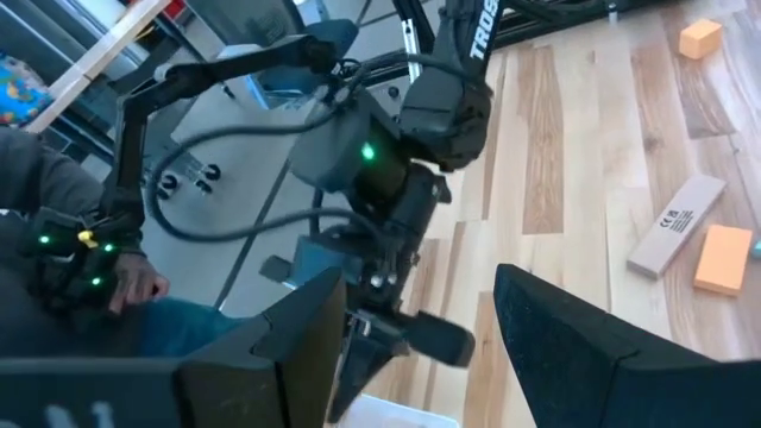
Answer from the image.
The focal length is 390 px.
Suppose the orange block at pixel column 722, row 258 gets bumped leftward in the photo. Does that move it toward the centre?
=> yes
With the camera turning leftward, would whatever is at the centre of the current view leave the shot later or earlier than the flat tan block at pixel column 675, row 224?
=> later
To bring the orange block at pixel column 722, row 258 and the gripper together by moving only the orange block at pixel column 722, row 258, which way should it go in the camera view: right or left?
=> left
